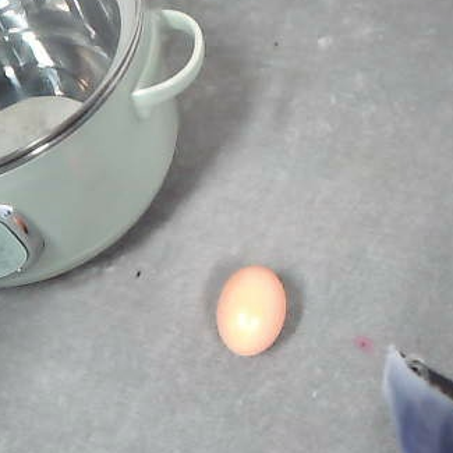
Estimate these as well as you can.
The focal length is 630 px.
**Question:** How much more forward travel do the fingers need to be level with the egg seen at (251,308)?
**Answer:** Looks like 8.9 inches.

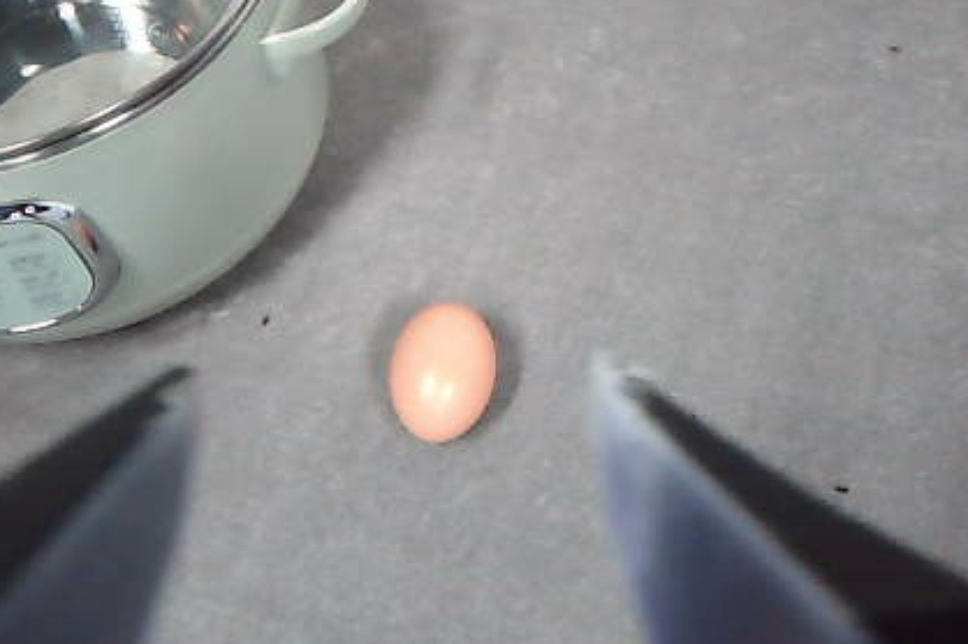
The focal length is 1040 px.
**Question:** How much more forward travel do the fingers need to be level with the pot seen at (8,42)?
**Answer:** Looks like 15.7 inches.

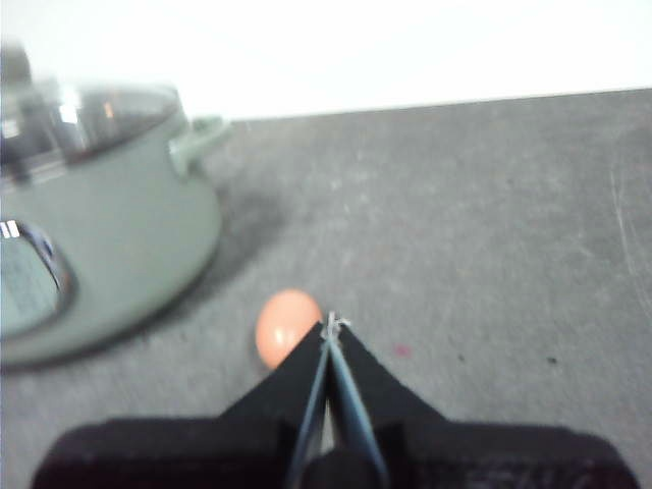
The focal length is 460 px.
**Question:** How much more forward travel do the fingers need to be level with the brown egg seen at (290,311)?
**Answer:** Looks like 5.5 inches.

